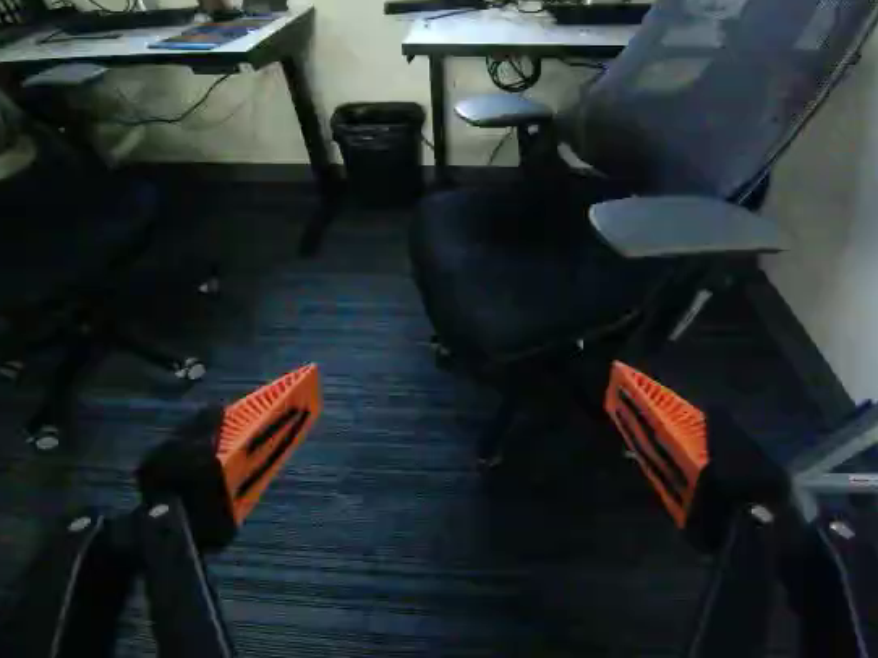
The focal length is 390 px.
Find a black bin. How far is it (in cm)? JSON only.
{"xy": [378, 135], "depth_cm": 152.6}
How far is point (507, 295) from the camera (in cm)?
67.4
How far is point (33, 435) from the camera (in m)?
1.00
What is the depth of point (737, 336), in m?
1.26
